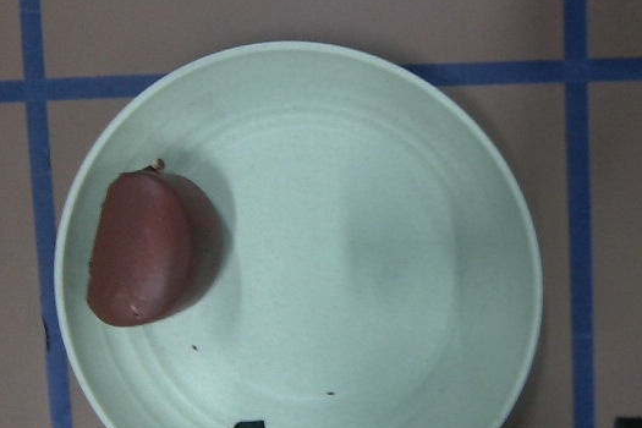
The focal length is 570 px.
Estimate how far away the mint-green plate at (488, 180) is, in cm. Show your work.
Real span ≈ 19.8 cm
Edge pixels: (55, 281), (542, 281)
Apparent span = 542 - 55 = 487 px
Depth = focal length × real span / apparent span = 570 × 19.8 / 487 = 23.2 cm
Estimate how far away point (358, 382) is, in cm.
25.5
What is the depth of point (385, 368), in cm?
25.4
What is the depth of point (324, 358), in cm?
25.5
